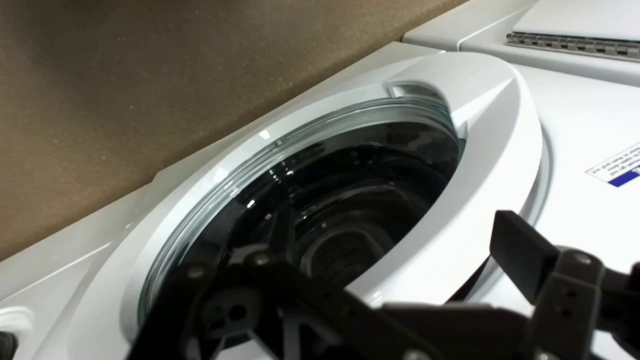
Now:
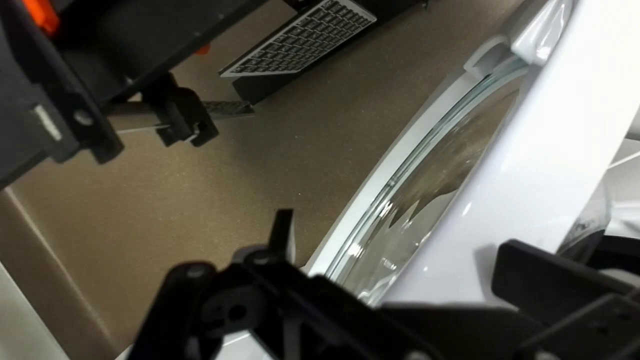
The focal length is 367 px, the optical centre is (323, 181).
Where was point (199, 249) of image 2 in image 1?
[6, 178]
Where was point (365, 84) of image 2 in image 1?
out of view
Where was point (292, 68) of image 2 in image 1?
out of view
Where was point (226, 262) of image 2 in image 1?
[48, 190]
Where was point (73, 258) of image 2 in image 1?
out of view
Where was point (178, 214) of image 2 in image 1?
out of view
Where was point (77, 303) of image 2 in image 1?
out of view
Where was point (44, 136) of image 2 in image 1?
out of view
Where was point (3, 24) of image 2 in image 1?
out of view
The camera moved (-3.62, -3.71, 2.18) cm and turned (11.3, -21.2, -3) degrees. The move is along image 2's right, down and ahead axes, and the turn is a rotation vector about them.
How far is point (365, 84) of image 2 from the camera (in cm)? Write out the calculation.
In image 1: out of view, so can't triangulate
Depth: about 83.7 cm
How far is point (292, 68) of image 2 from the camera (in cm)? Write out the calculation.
In image 1: out of view, so can't triangulate
Depth: about 69.8 cm
